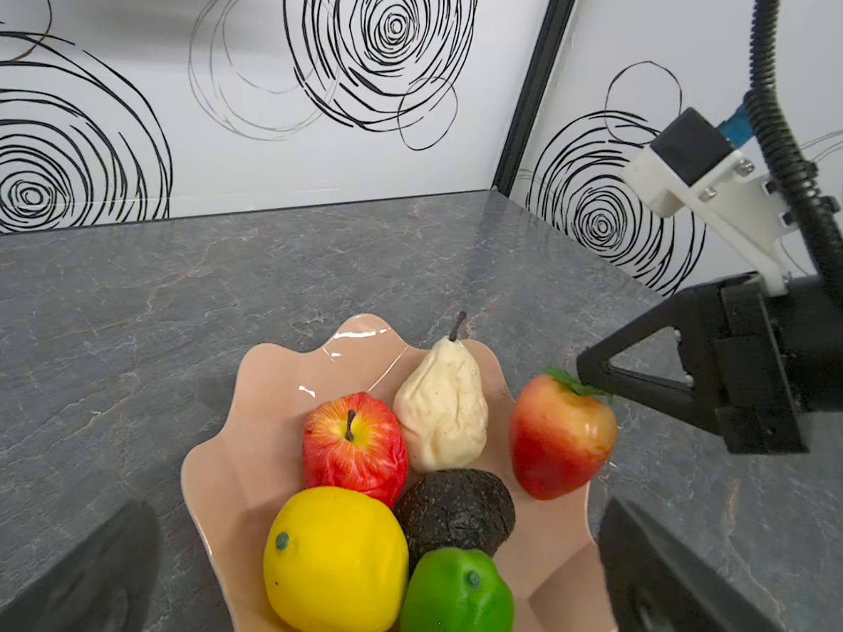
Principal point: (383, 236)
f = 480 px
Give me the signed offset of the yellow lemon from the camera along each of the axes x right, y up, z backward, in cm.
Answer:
(-2.0, -12.9, -21.3)
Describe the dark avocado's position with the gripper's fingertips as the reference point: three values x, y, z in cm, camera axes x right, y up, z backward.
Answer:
(4.2, -8.8, -17.6)
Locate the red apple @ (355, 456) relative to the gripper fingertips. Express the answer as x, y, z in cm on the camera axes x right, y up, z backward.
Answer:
(-1.5, -6.3, -18.4)
